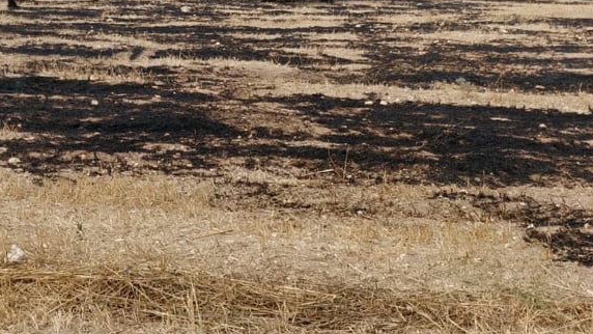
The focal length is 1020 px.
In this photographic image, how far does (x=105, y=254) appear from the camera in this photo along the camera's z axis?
19.2 ft

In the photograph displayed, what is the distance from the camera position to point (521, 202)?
295 inches

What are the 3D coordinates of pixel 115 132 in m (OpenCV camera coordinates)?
(-1.65, -0.32, 9.18)

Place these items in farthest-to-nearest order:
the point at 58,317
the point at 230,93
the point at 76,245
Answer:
the point at 230,93, the point at 76,245, the point at 58,317

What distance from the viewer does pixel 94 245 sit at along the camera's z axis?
5.99m

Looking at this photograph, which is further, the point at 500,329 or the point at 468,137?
the point at 468,137

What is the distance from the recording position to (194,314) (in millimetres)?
5164

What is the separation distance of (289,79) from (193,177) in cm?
545

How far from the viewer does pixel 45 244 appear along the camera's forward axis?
19.6ft

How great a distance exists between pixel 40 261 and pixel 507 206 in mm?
3386

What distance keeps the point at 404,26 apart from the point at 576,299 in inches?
624

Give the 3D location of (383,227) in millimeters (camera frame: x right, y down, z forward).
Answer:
(554, 391, 6680)

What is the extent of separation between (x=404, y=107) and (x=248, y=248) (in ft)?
17.6

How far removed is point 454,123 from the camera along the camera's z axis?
33.8ft

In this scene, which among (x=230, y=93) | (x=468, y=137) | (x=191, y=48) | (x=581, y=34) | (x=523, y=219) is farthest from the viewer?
(x=581, y=34)

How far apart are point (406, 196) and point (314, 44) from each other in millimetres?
10009

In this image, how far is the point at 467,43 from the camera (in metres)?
18.0

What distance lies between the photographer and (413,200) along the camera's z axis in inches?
290

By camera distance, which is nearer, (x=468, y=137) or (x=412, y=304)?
(x=412, y=304)

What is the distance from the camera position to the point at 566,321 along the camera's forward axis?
5375 mm

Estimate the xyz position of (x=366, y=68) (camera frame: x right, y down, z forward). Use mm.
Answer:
(965, -1367, 14311)

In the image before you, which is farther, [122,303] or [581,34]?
[581,34]

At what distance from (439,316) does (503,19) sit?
19.1 m
